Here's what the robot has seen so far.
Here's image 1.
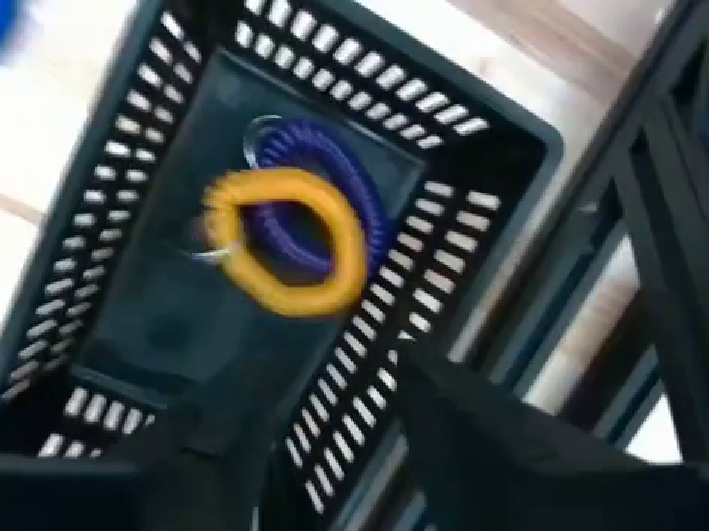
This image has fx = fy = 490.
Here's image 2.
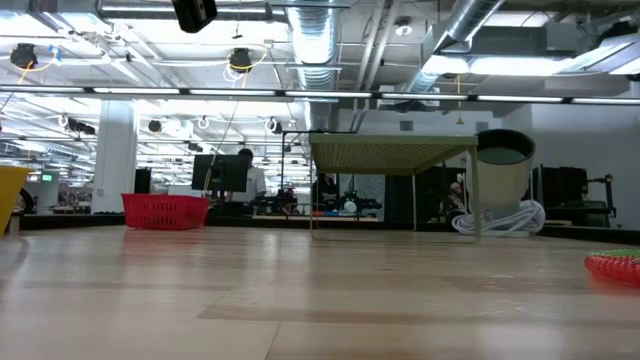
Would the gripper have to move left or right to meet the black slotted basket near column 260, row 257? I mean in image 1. left
